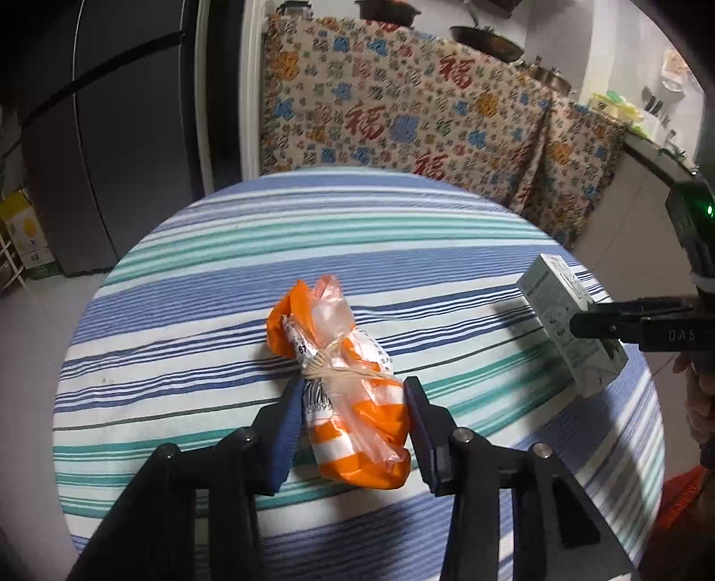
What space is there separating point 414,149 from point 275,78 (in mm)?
480

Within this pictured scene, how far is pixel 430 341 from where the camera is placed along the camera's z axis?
0.188 m

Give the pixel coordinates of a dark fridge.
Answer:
[111, 134]

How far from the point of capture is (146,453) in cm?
10.4

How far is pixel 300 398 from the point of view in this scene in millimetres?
105

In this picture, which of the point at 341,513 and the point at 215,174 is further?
the point at 215,174

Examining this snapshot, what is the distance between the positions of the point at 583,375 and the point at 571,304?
0.057 meters

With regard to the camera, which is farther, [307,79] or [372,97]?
[372,97]

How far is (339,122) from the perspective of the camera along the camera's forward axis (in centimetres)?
66.0

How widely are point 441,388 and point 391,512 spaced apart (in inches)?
3.29

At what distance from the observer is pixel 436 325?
0.655ft

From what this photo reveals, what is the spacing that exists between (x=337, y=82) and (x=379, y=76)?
11.9 cm

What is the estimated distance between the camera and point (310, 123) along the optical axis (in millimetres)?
649

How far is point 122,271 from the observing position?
0.626ft

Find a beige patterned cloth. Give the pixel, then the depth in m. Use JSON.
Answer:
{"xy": [402, 116], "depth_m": 0.661}

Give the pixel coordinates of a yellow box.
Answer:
[24,232]

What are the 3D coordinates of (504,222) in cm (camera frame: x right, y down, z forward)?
(23.4, -13.2, 36.2)

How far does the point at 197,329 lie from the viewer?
6.55 inches

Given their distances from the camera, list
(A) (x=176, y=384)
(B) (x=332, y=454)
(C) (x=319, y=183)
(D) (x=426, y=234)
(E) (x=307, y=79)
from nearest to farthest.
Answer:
(B) (x=332, y=454) → (A) (x=176, y=384) → (D) (x=426, y=234) → (C) (x=319, y=183) → (E) (x=307, y=79)

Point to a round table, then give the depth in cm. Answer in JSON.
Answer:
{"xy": [223, 250], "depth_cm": 22.5}

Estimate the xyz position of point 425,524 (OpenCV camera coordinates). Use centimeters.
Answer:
(3.7, 11.2, 10.5)
